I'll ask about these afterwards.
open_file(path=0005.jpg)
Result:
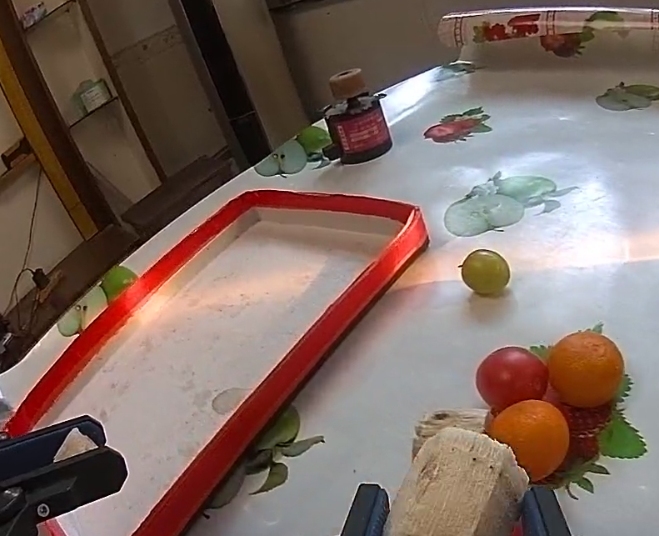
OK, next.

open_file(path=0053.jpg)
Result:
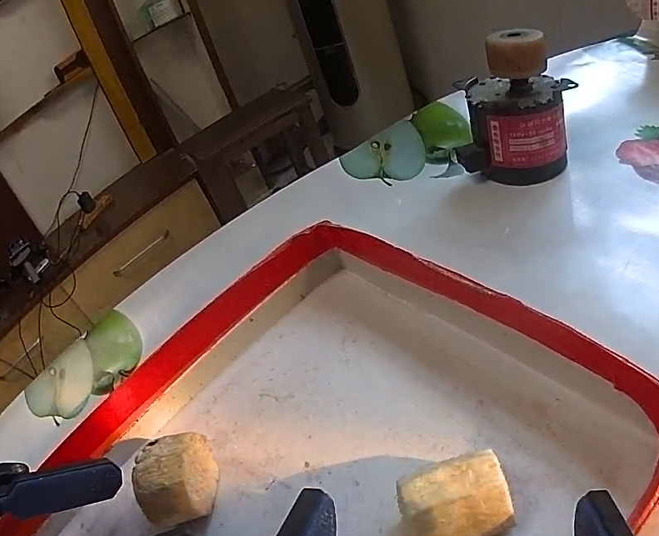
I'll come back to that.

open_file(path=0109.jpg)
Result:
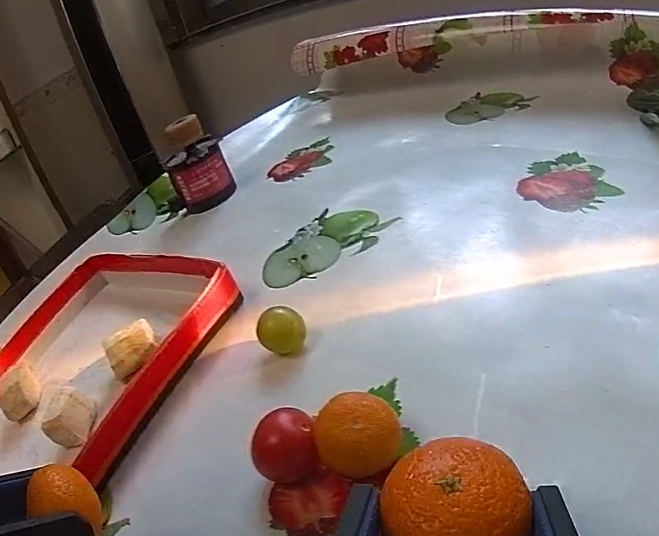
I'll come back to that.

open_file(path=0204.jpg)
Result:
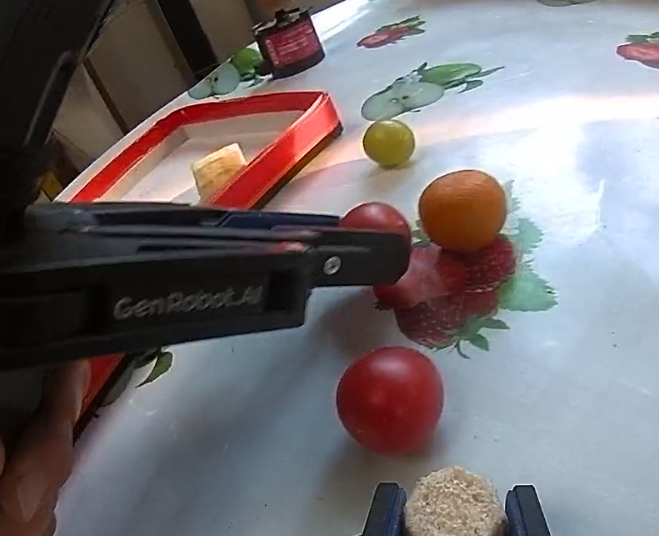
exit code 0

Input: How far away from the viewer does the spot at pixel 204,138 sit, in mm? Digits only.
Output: 435
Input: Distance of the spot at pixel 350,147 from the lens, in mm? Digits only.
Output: 315
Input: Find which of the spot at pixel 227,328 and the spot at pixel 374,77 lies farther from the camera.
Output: spot at pixel 374,77
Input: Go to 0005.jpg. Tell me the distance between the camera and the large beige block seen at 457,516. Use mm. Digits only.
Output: 95
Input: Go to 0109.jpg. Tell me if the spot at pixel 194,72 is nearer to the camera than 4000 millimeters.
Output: Yep.
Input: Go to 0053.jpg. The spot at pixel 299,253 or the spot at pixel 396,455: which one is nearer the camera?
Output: spot at pixel 396,455
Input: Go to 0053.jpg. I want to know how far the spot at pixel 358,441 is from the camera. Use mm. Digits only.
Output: 196
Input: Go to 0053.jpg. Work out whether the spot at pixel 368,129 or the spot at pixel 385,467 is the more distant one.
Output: spot at pixel 368,129
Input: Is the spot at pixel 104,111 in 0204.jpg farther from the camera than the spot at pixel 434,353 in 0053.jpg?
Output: Yep.
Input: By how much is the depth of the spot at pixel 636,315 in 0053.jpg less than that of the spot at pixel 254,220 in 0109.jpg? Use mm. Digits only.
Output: 249
